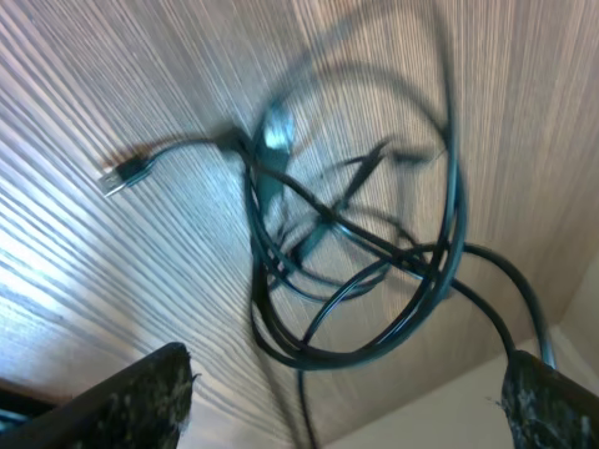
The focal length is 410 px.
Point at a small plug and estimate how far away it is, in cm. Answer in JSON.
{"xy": [131, 170], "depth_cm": 25.8}
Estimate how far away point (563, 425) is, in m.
0.07
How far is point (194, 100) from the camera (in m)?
0.24
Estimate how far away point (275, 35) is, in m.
0.23
